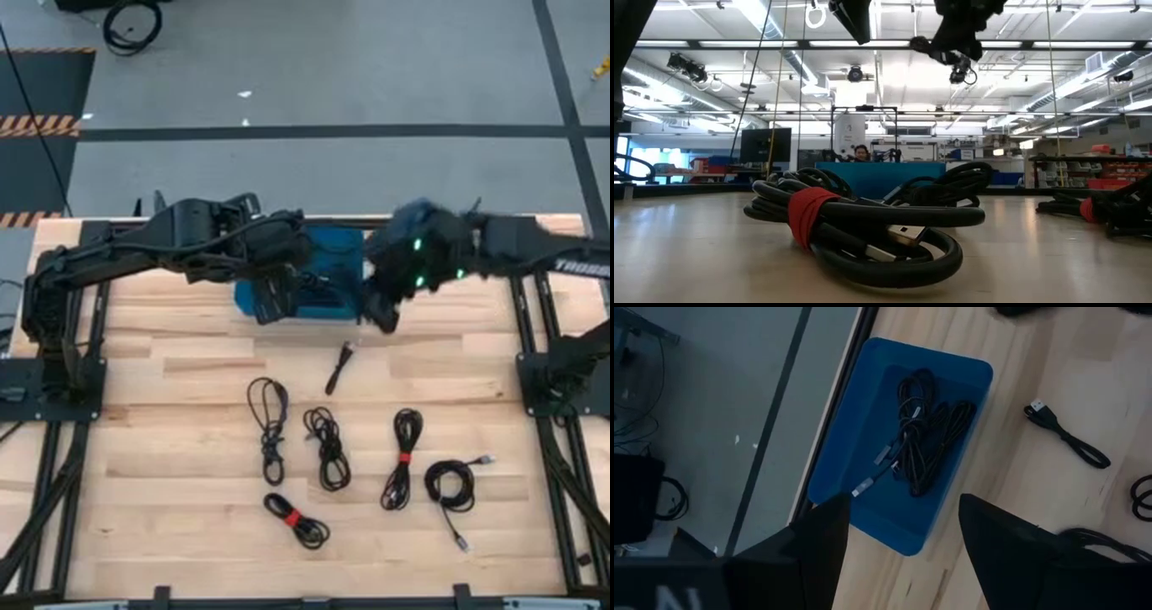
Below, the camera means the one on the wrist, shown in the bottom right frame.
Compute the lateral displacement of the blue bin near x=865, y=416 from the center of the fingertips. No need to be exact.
Left: 4 cm
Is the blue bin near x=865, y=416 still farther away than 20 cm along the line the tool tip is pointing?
Yes
